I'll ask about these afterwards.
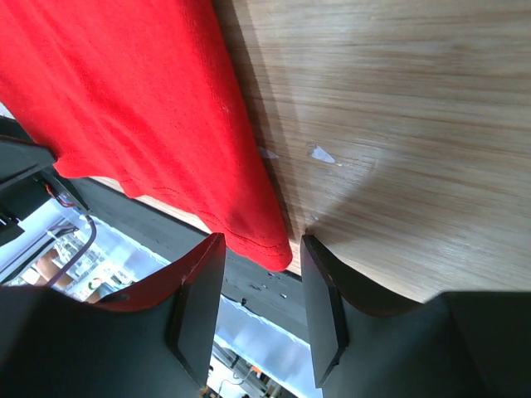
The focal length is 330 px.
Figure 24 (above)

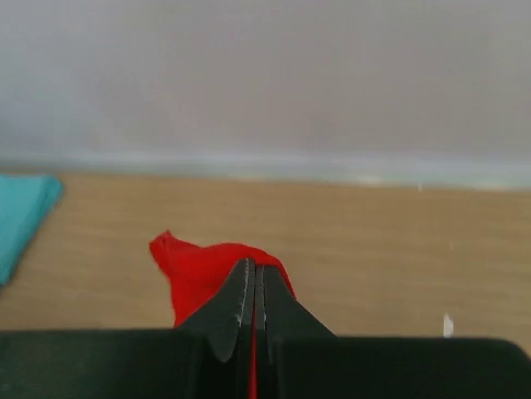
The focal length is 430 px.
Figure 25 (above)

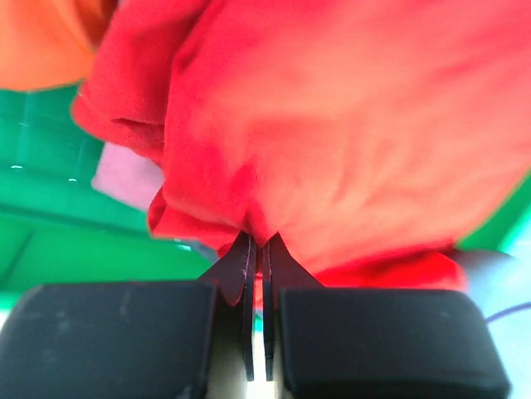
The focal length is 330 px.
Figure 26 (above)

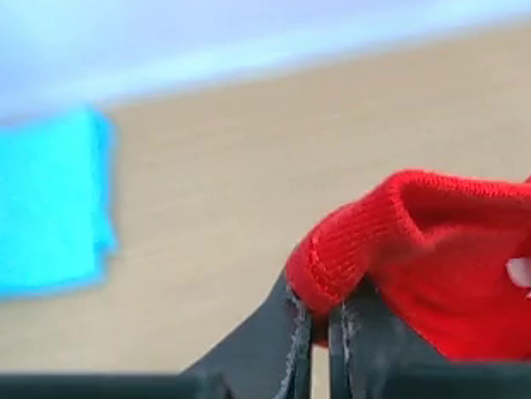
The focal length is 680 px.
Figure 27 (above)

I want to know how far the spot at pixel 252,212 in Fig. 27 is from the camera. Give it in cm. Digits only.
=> 70.0
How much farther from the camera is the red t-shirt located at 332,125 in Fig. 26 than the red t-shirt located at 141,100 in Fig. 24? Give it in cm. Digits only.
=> 3.1
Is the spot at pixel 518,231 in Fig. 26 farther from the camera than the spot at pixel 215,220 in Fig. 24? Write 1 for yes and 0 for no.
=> 1
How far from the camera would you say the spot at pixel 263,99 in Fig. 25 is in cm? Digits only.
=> 54.5
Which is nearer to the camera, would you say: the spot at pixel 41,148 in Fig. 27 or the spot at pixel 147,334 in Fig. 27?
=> spot at pixel 147,334 in Fig. 27
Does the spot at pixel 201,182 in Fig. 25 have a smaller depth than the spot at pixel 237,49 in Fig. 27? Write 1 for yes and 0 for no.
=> 1
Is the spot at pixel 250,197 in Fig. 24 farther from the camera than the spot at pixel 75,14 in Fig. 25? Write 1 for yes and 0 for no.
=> 0
